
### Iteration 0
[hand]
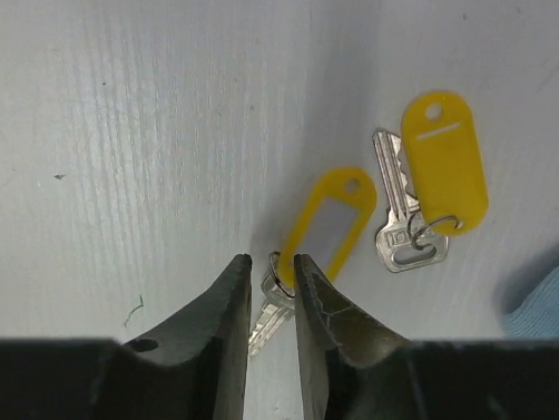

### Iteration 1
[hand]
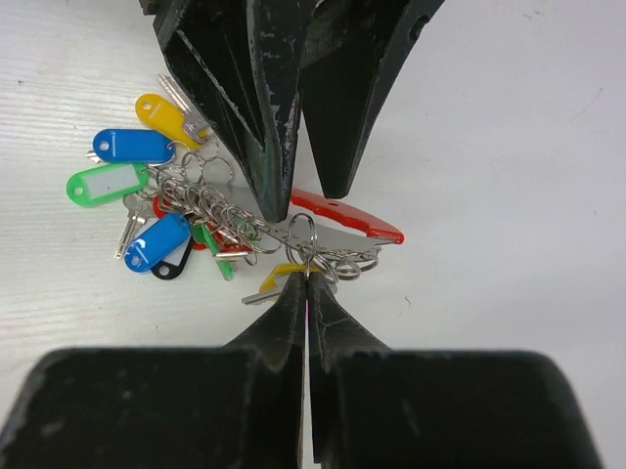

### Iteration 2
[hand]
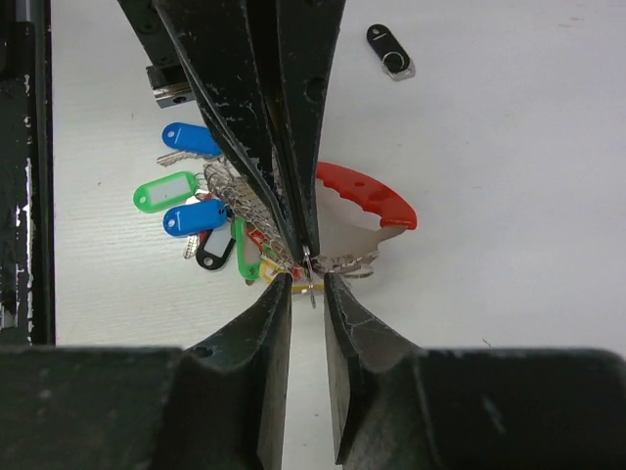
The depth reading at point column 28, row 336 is 10 inches.
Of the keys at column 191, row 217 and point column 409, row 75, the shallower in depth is the keys at column 191, row 217.
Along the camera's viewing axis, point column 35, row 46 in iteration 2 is 12 inches out.
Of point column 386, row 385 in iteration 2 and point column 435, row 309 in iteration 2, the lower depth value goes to point column 386, row 385 in iteration 2.
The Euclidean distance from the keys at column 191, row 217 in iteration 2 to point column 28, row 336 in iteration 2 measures 5 inches.
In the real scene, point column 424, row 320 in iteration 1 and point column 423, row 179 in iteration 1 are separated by 5 inches, point to point.
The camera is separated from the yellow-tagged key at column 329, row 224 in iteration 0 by 6 inches.
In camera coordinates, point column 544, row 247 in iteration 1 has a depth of 15 inches.
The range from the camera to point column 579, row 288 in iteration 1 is 16 inches.
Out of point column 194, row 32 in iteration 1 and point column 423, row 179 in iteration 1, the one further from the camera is point column 423, row 179 in iteration 1.
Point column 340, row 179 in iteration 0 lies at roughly 6 inches from the camera.
